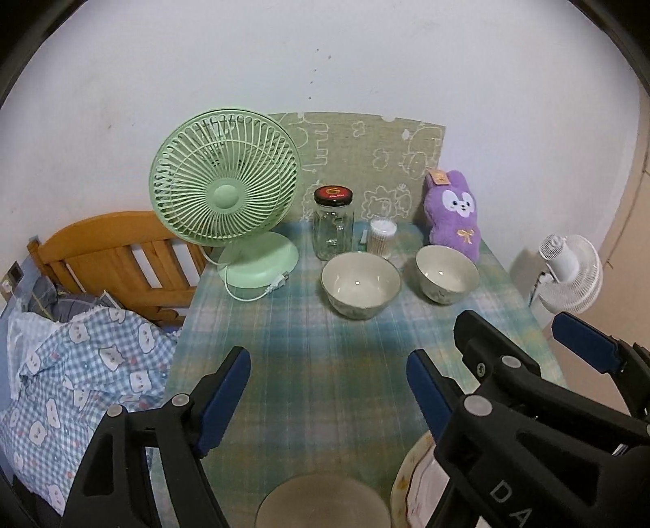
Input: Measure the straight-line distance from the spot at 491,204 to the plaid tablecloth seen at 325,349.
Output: 60.4 centimeters
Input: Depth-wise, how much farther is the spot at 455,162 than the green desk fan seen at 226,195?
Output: 21.3 centimeters
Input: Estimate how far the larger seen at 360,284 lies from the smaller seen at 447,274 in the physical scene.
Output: 17.6 centimeters
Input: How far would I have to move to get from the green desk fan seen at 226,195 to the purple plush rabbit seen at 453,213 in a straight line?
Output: 44.2 centimeters
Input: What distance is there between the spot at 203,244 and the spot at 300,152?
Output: 28.3 centimeters
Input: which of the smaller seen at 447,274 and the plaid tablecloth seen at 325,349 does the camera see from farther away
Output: the smaller
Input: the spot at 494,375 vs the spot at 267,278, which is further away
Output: the spot at 267,278
